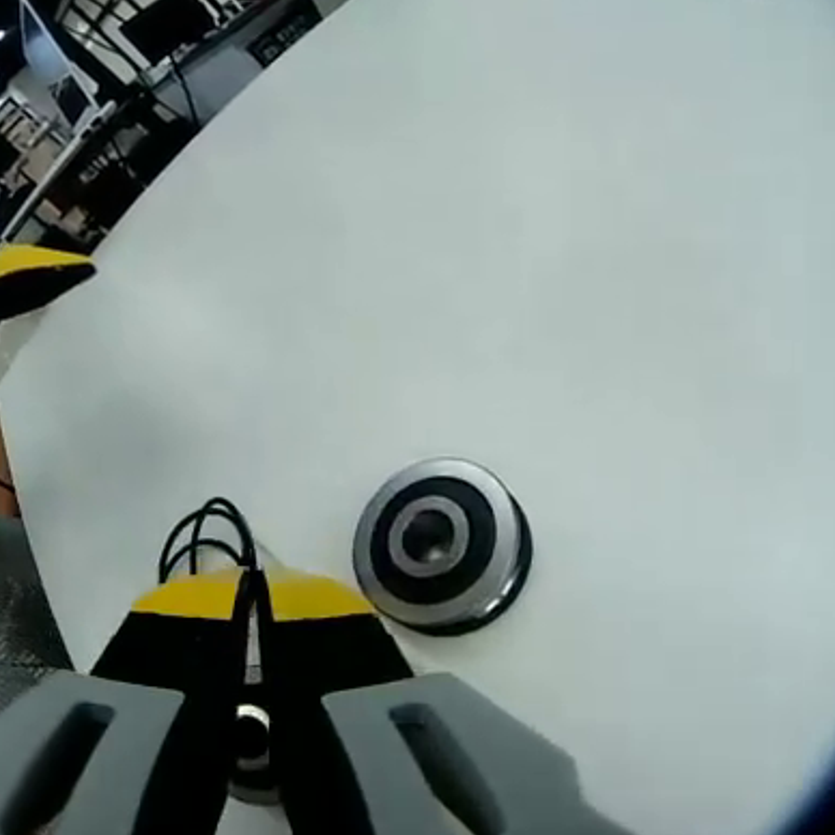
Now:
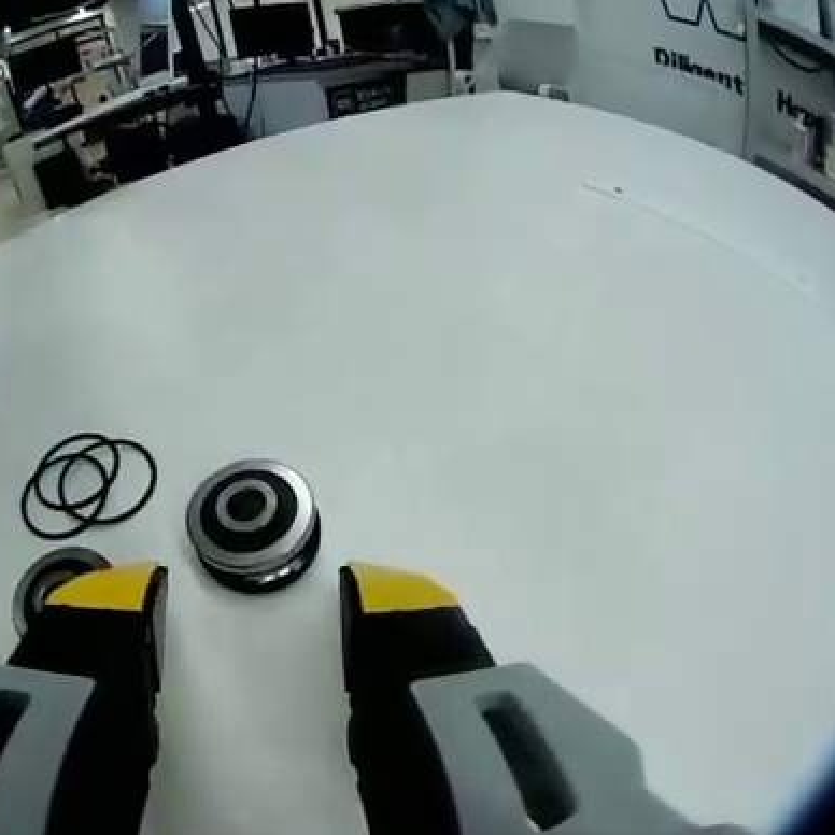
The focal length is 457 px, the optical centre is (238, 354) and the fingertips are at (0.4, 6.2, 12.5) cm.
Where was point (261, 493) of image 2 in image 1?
[440, 513]
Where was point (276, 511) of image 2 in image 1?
[470, 529]
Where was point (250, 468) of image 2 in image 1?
[408, 482]
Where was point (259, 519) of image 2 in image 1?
[453, 550]
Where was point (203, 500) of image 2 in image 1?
[369, 551]
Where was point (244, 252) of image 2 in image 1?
[258, 230]
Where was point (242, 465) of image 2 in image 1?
[396, 484]
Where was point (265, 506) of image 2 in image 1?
[454, 528]
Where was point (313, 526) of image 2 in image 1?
[519, 524]
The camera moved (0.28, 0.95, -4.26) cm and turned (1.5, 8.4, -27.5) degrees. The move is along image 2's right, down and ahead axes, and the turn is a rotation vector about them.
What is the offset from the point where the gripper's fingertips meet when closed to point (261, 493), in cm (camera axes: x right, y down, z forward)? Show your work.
In image 1: (440, 513)
Lens distortion: too large to triangulate
Depth ≈ 14.2 cm
Right of the camera ≈ 0.7 cm
Down from the camera ≈ 4.5 cm
Offset = (right, down, depth) - fingertips = (0.7, 4.5, 14.2) - (0.4, 6.2, 12.5) = (0.3, -1.7, 1.7) cm
If I closed now, would that point be between the fingertips? no
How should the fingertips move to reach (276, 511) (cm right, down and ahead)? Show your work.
In image 1: (470, 529)
Lens distortion: too large to triangulate
Depth ≈ 13.6 cm
Right of the camera ≈ 1.2 cm
Down from the camera ≈ 4.9 cm
Offset = (right, down, depth) - fingertips = (1.2, 4.9, 13.6) - (0.4, 6.2, 12.5) = (0.8, -1.3, 1.1) cm
If I closed now, would that point be between the fingertips? maybe
